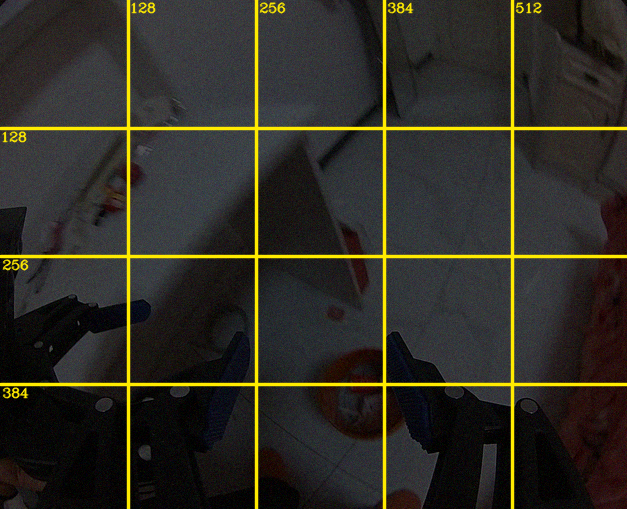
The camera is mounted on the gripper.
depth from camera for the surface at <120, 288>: 26.8 cm
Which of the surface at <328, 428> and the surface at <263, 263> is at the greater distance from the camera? the surface at <263, 263>
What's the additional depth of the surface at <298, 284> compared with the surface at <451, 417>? 100.0 cm
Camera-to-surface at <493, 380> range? 65.8 cm
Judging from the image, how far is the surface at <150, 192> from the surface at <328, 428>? 80.5 cm
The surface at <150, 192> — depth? 37.3 cm
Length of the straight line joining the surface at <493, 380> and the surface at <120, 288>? 96.6 cm
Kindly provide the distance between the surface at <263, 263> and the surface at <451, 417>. 113.6 cm
